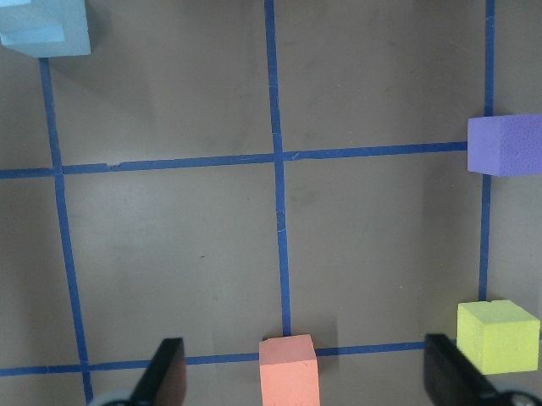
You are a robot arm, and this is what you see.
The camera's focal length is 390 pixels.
Please report the distance between the lens and pixel (517, 308). From the look of it, pixel (517, 308) is 448 millimetres from the camera.
Find the real distance, not the image one, between pixel (167, 120) and pixel (453, 47). The real-world distance between pixel (167, 120) and pixel (453, 47) is approximately 320 millimetres.
Checking: how far is pixel (453, 47) from my camera right now? The camera sees pixel (453, 47) at a depth of 425 millimetres.
Tell me the distance from the viewpoint to pixel (424, 304). From where the picture was taken, pixel (424, 304) is about 472 millimetres away.
is pixel (512, 65) further away than 600 millimetres from cam No
What's the distance between pixel (25, 54) and pixel (517, 308)? Pixel (517, 308) lies at a distance from pixel (25, 54) of about 609 millimetres.
What depth does the camera see pixel (25, 54) at? Pixel (25, 54) sits 415 millimetres from the camera.
Camera distance of pixel (488, 333)? The depth of pixel (488, 333) is 418 millimetres.
